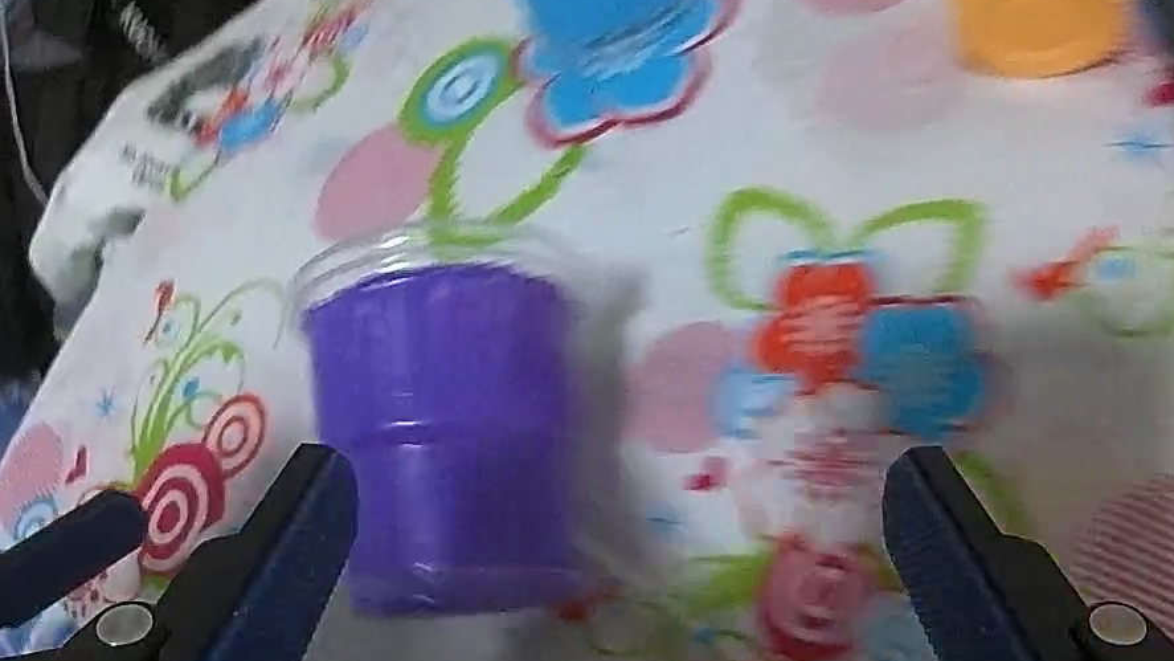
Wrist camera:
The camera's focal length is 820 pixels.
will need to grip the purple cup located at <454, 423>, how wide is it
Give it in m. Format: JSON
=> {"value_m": 0.059}
